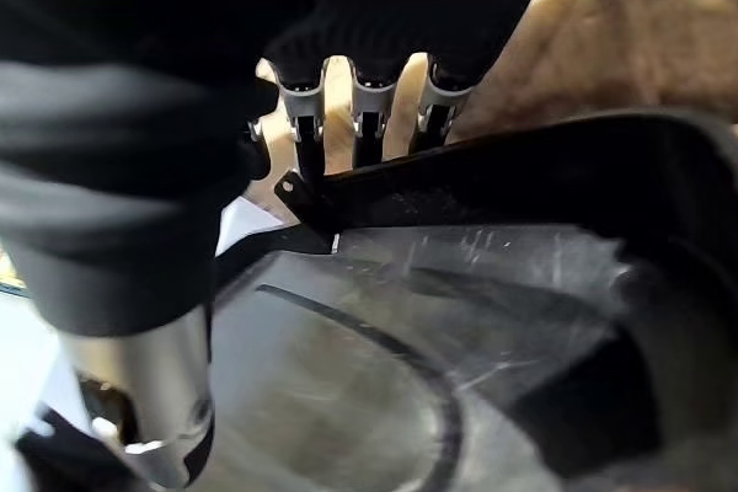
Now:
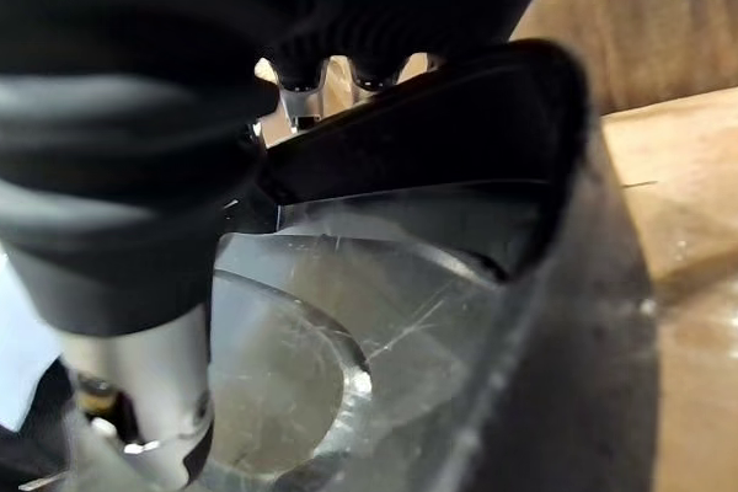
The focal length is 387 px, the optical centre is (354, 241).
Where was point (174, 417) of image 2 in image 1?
on the gripper
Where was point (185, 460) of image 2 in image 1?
on the gripper
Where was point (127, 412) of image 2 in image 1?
on the gripper
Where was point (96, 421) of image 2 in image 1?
on the gripper
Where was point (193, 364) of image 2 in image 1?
on the gripper
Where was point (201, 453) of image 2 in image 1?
on the gripper
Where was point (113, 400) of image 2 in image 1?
on the gripper
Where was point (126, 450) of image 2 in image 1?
on the gripper
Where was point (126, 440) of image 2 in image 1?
on the gripper
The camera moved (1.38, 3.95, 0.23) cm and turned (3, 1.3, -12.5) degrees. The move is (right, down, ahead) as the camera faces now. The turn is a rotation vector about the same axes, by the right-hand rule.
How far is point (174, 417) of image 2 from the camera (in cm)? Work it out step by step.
Same point in image 1: it moves with the camera, so can't triangulate
Depth by eye ≈ 7.5 cm
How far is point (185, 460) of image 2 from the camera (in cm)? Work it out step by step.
Same point in image 1: it moves with the camera, so can't triangulate
Depth by eye ≈ 8.1 cm
